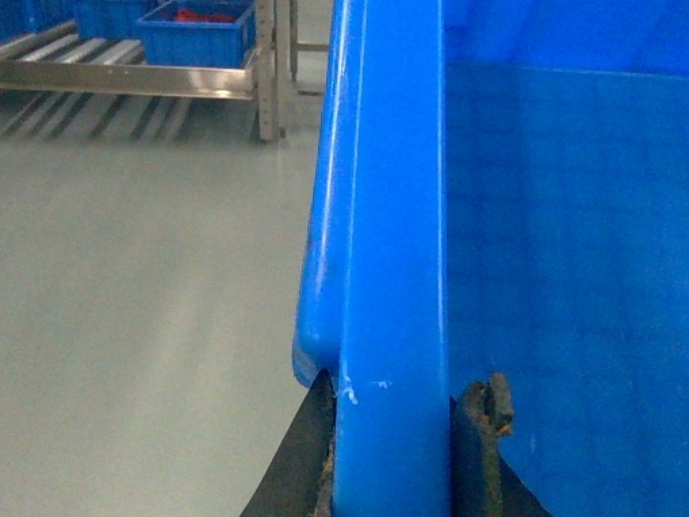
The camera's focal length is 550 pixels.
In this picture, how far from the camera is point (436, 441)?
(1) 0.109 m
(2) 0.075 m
(2)
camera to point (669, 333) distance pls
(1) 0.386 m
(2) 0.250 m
(2)
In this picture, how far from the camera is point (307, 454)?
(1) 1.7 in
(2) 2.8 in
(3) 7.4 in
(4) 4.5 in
(2)
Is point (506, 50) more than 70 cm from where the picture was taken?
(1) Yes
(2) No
(2)
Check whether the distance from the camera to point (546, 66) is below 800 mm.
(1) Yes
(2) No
(1)
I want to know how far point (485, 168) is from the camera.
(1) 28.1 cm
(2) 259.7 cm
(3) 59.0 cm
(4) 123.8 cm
(1)
